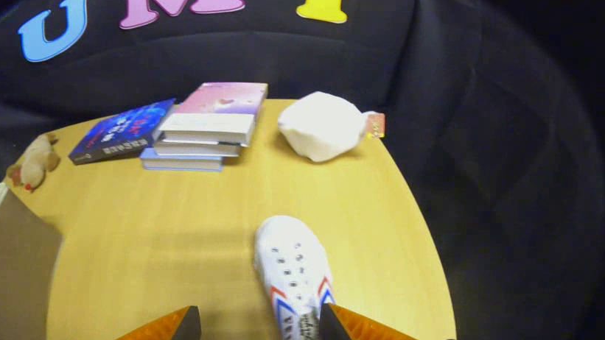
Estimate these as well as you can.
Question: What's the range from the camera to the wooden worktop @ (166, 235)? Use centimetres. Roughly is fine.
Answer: roughly 30 centimetres

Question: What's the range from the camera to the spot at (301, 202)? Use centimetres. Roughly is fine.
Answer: roughly 38 centimetres

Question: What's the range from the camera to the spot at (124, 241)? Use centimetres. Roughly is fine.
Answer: roughly 28 centimetres

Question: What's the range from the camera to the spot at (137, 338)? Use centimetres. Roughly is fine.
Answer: roughly 7 centimetres

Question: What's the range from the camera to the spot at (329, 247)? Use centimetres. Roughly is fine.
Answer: roughly 32 centimetres

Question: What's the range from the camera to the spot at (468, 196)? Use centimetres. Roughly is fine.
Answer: roughly 65 centimetres

